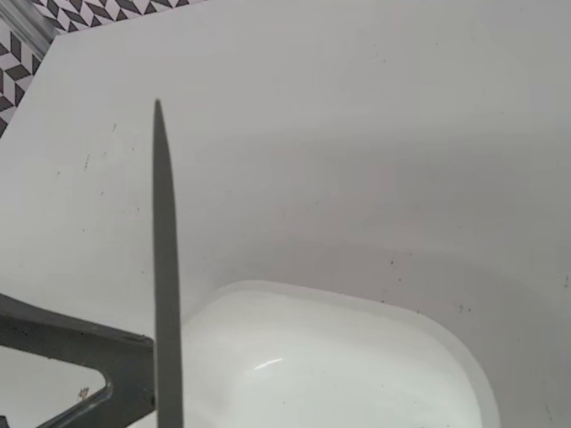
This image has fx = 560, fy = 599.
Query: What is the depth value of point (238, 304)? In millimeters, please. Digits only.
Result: 301
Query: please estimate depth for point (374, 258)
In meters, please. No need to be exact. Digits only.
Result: 0.35
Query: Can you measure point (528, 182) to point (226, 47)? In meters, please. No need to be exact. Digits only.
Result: 0.27
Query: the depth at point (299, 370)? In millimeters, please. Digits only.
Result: 324
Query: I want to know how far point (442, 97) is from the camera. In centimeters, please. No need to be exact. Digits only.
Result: 39
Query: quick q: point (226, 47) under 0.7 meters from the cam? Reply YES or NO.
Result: YES
